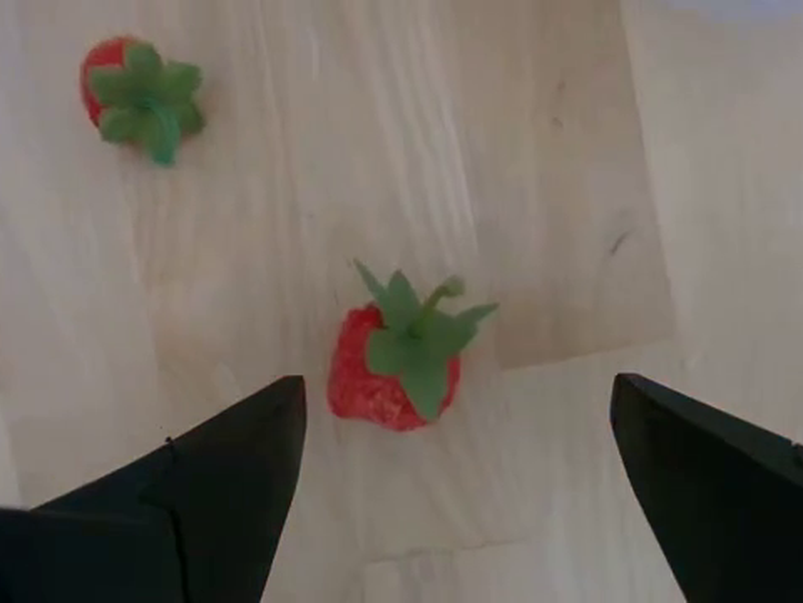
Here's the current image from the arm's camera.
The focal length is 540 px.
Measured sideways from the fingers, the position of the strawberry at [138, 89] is 77 millimeters to the left.
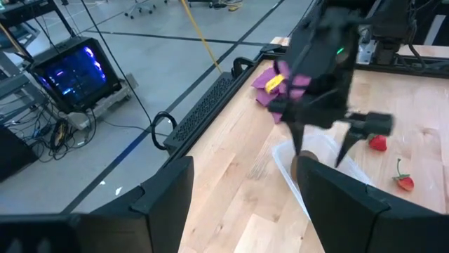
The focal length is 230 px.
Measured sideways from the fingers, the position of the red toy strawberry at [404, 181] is 303 millimeters to the right.
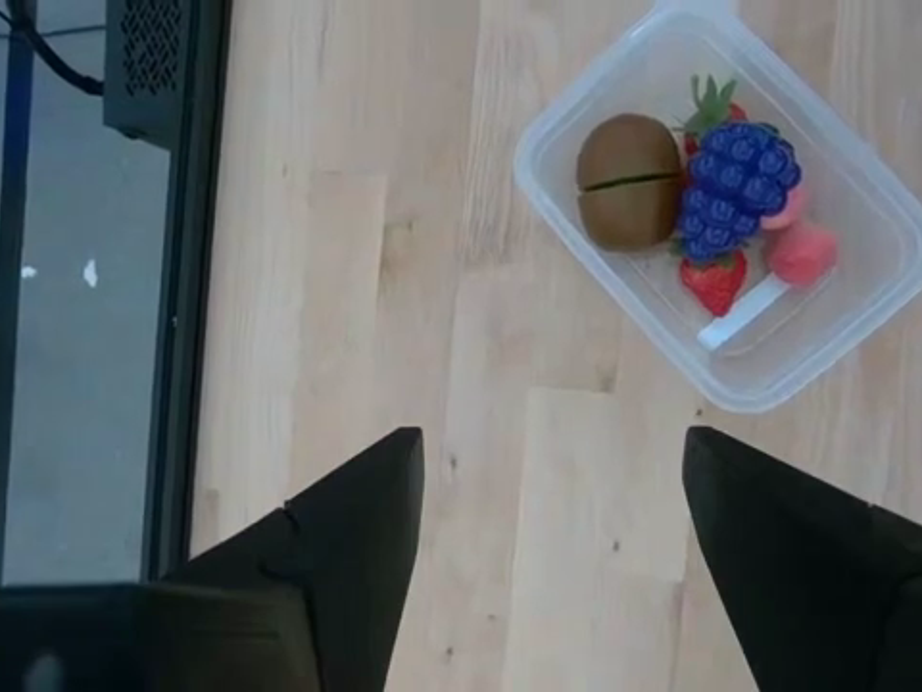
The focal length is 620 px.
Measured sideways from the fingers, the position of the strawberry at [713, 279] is 90 millimeters to the right.
